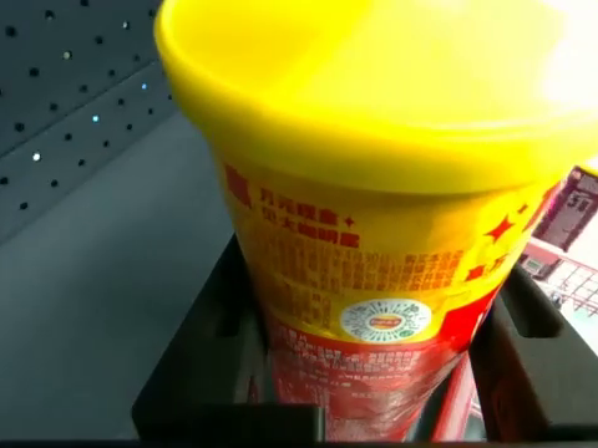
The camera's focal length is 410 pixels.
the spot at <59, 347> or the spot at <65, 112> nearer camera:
spot at <59, 347>
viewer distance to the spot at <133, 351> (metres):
0.230
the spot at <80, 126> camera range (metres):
0.306
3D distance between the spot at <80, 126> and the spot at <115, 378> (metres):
0.184
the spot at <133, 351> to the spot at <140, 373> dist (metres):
0.014
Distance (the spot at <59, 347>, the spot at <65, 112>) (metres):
0.159
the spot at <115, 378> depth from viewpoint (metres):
0.221
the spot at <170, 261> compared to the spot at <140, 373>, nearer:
spot at <140, 373>
